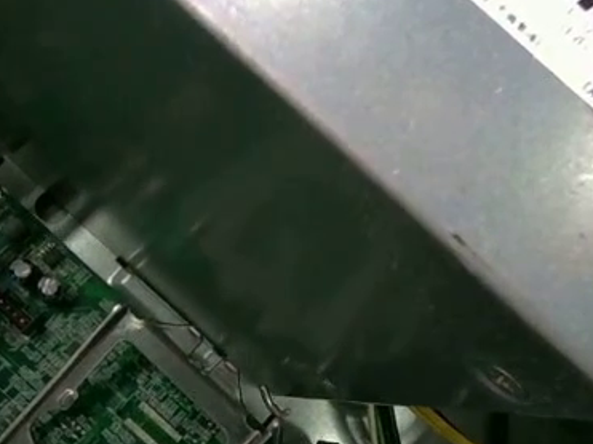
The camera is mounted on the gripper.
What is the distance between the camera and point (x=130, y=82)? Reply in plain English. In camera coordinates, point (x=130, y=82) has a depth of 7 cm.
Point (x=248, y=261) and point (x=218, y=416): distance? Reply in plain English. The segment joining point (x=248, y=261) and point (x=218, y=416) has a length of 10 cm.
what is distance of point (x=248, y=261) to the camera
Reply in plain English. Point (x=248, y=261) appears at a camera distance of 9 cm.
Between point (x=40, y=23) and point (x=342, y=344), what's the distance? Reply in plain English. The distance from point (x=40, y=23) to point (x=342, y=344) is 6 cm.
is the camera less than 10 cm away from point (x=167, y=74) yep
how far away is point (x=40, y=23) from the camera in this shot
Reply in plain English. The depth of point (x=40, y=23) is 8 cm.
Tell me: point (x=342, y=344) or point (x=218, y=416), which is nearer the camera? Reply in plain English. Comparing point (x=342, y=344) with point (x=218, y=416), the nearer to the camera is point (x=342, y=344).
